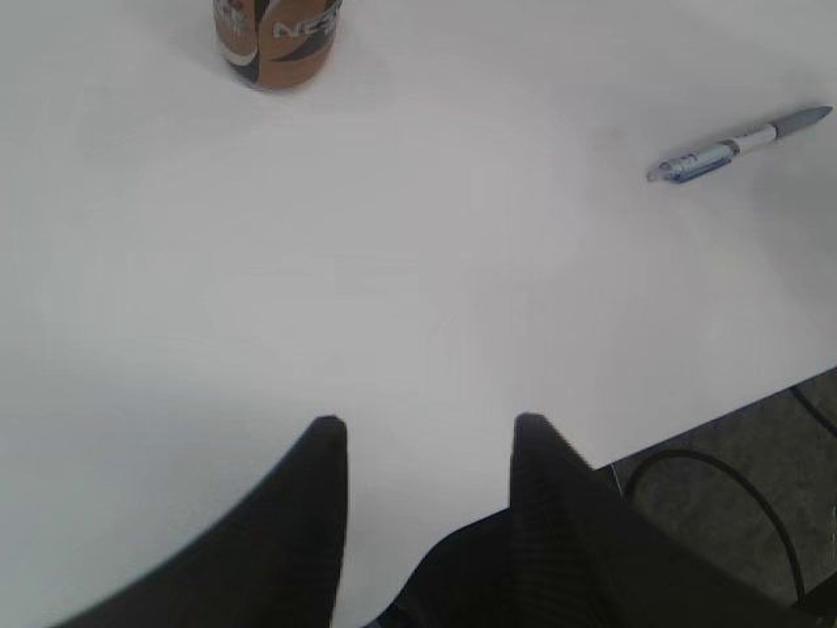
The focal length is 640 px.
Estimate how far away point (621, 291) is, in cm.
37.1
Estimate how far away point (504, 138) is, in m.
0.366
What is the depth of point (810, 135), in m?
0.422
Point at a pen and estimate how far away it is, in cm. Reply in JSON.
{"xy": [704, 160], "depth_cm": 38.7}
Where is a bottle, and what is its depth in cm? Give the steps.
Pixel: (277, 42)
Opposite edges: (221, 43), (331, 43)
Span in the image = 331 − 221 = 110 px
Actual span ≈ 5.1 cm
Distance = focal length × actual span / span in the image = 640 × 5.1 / 110 = 29.7 cm
